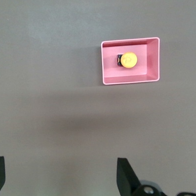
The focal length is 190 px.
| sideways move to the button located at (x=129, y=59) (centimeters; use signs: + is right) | 14.6 |
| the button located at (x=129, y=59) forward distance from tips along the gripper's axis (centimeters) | 31.3 |
